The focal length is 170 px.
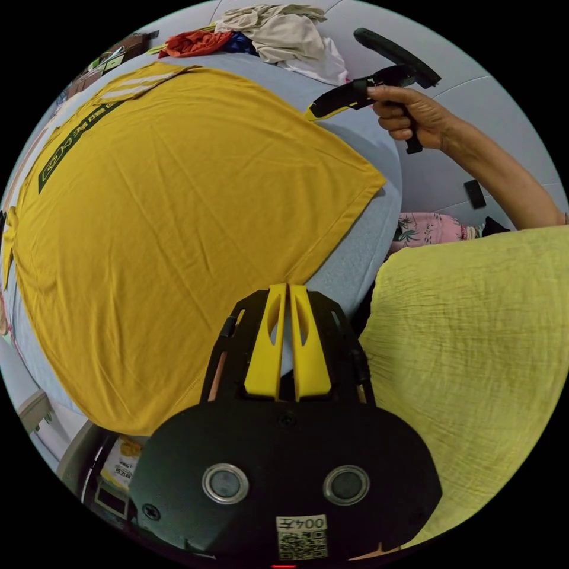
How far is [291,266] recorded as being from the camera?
221 millimetres

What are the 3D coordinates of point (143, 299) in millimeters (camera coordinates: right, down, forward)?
(-170, 11, 153)

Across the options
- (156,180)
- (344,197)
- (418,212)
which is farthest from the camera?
(418,212)

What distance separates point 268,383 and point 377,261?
29.7 cm

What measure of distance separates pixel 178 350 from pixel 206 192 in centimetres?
20.0

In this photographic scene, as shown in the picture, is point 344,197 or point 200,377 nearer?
point 200,377

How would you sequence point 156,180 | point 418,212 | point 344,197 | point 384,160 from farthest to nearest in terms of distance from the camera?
1. point 418,212
2. point 384,160
3. point 344,197
4. point 156,180

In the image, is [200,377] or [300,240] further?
[300,240]

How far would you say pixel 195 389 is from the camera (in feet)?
0.558

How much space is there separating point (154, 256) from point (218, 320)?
11.1 centimetres

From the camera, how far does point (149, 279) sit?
0.156 metres

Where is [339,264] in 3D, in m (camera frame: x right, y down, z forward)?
(0.079, -0.039, 0.249)

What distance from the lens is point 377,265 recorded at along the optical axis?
0.929 ft

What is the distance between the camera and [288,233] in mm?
220

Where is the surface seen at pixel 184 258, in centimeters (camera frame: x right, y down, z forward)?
(-12.2, -3.7, 17.3)

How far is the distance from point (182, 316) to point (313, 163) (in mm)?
307

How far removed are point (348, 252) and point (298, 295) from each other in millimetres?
182

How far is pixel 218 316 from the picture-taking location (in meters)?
0.187

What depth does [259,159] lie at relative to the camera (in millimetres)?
204

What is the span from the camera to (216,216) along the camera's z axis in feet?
0.610

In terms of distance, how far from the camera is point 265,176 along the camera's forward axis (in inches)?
8.21

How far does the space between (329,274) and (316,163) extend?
196 millimetres

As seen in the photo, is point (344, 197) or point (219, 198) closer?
point (219, 198)
